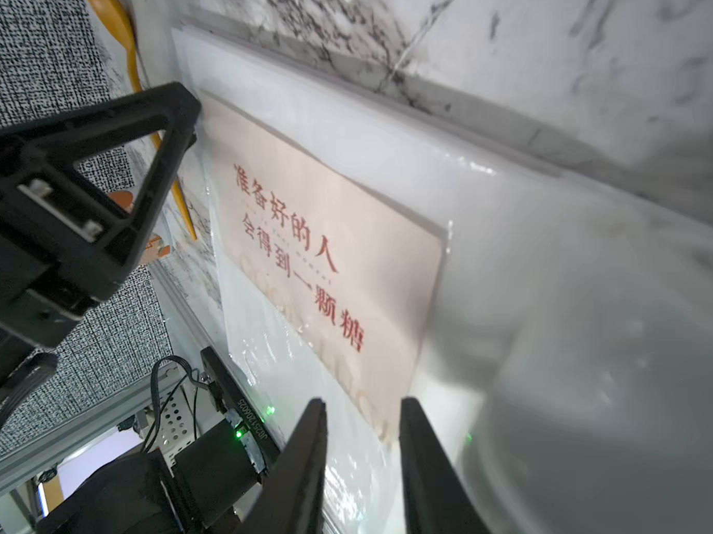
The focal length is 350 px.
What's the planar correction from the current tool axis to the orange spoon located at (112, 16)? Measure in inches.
Aligning the claw with the orange spoon located at (112, 16) in the tool frame takes 6.5 inches left and 4.0 inches up.

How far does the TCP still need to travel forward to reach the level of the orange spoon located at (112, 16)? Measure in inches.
The axial distance from the jaws to the orange spoon located at (112, 16) is 7.7 inches.

